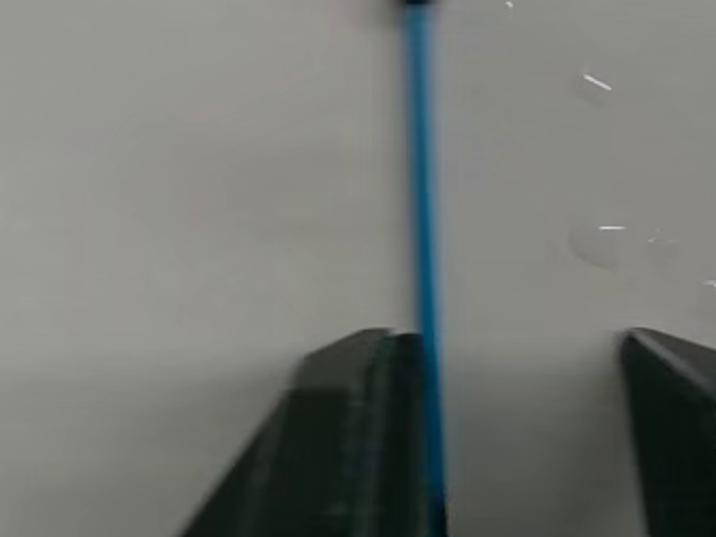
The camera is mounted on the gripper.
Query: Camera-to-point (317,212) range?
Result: roughly 9.9 centimetres
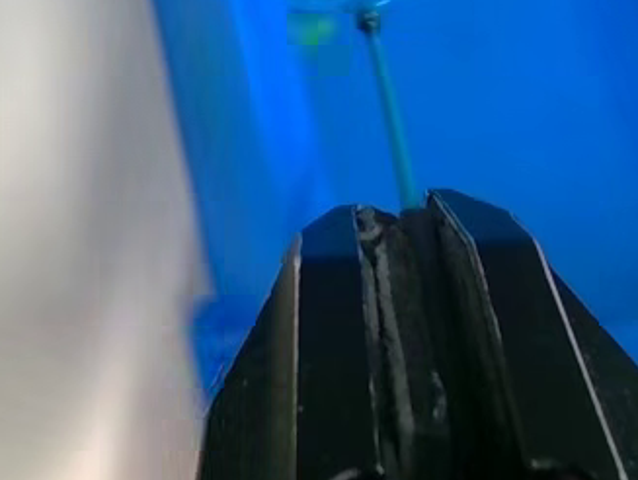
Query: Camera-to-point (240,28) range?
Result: roughly 11.9 centimetres
